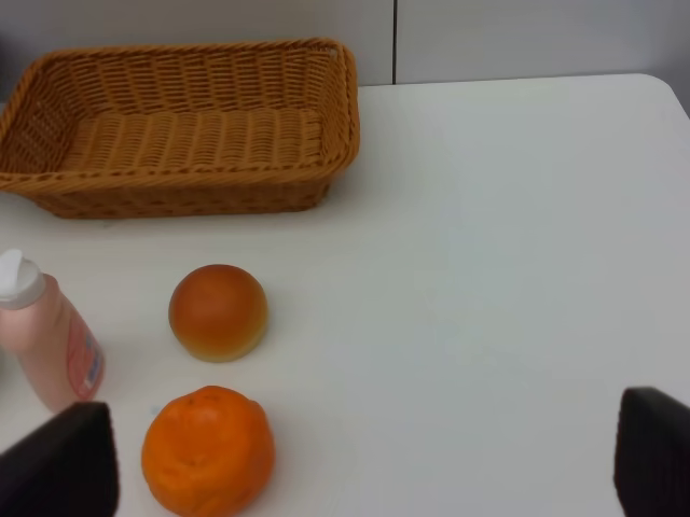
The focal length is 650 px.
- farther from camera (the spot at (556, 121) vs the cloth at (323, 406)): Not visible
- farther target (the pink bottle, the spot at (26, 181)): spot at (26, 181)
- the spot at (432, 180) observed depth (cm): 56.8
